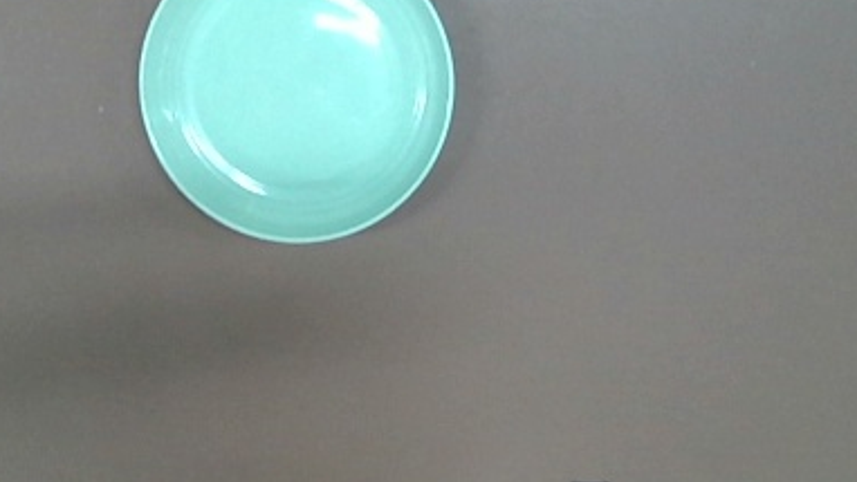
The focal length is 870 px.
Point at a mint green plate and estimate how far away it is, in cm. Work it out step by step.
Position in the image: (299, 79)
Edge pixels: (140, 84), (452, 84)
Span in pixels = 452 - 140 = 312 px
Physical span ≈ 19.6 cm
Depth = focal length · physical span / span in pixels = 870 · 19.6 / 312 = 54.7 cm
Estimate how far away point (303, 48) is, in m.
0.56
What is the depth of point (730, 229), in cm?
57.3
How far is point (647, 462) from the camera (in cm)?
59.9
